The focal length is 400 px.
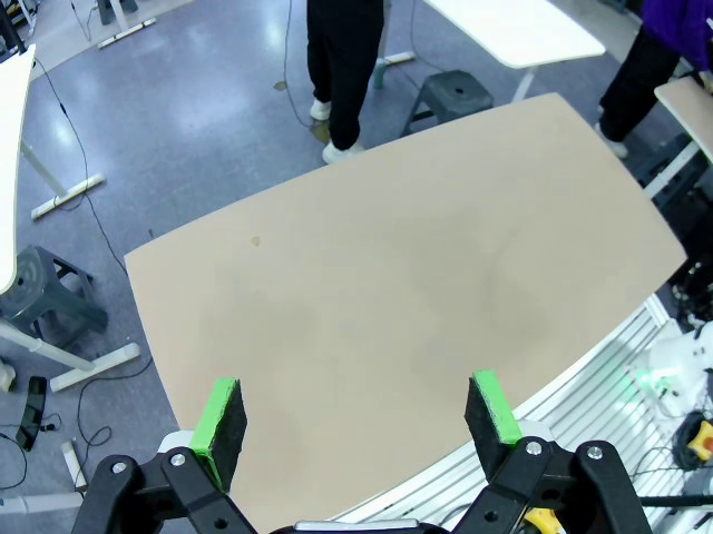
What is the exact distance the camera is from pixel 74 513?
3.883 ft

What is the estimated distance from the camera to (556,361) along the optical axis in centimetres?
68.4

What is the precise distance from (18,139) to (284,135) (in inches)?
53.12

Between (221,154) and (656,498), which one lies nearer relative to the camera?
(656,498)

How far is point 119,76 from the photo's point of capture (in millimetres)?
2201

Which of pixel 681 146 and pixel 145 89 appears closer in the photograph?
pixel 681 146

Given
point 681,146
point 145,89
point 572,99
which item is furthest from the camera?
point 572,99

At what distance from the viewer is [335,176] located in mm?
819

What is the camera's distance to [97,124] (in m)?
2.02

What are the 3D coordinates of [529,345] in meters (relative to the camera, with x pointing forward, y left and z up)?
(0.695, -0.322, -0.130)

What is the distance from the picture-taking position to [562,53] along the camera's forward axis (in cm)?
111.2

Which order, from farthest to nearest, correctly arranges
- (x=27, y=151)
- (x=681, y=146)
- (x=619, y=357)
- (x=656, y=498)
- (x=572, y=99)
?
(x=572, y=99) → (x=681, y=146) → (x=27, y=151) → (x=619, y=357) → (x=656, y=498)

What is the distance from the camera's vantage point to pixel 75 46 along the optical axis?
7.662 ft

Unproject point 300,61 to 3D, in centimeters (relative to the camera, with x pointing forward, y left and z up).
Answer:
(225.9, 34.5, 132.6)

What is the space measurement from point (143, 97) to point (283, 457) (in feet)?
7.85

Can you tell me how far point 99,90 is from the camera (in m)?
2.15

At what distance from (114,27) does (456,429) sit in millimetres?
3596

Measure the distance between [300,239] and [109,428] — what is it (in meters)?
1.31

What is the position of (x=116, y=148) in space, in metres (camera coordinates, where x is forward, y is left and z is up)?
(1.943, 1.359, 0.721)

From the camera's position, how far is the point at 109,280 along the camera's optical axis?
1629mm

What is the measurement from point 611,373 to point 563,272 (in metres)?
0.31

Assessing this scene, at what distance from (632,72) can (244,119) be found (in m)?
2.18
